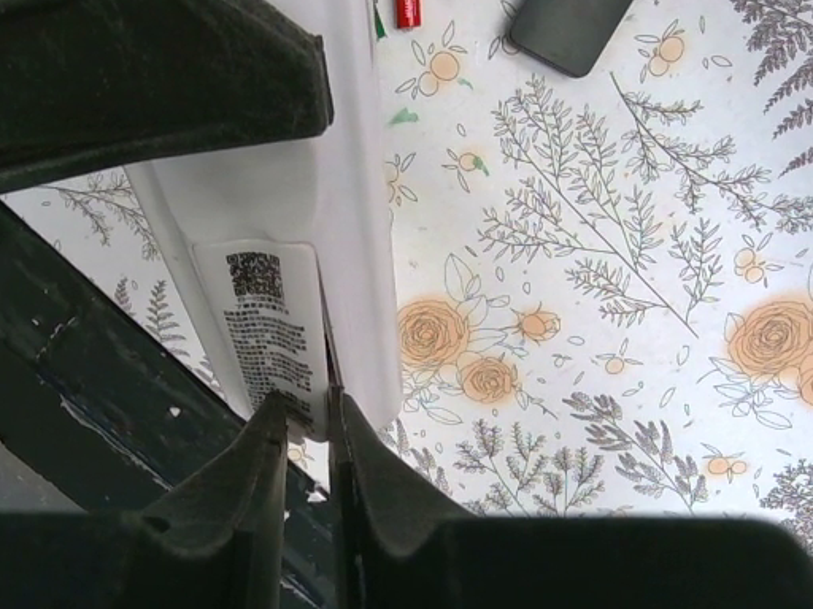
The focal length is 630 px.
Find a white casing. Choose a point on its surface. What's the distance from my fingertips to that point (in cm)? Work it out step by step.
Where the fingertips would meet: at (309, 407), depth ≈ 14.9 cm
White casing: at (312, 194), depth ≈ 10.7 cm
Ahead = object depth - fingertip depth = 10.7 - 14.9 = -4.2 cm
Right of the fingertips ≈ 0.1 cm
Down from the fingertips ≈ -4.2 cm
Distance = √(ahead² + right² + down²) = √((-4.2)² + 0.1² + (-4.2)²) = 5.9 cm
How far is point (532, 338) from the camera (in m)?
0.318
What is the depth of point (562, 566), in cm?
3.3
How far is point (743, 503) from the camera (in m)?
0.347
